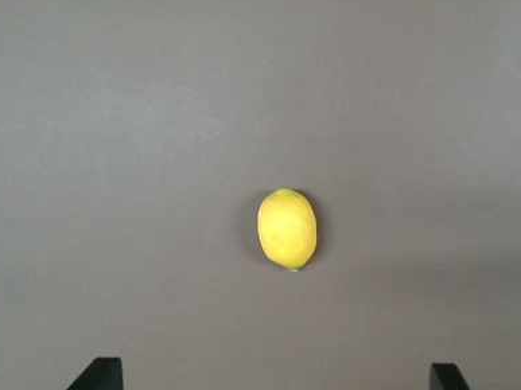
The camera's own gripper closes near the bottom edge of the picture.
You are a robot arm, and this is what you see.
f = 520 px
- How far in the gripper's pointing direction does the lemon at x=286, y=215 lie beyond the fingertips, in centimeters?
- 37.6 cm
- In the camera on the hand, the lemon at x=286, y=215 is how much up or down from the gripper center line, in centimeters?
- 0.4 cm up
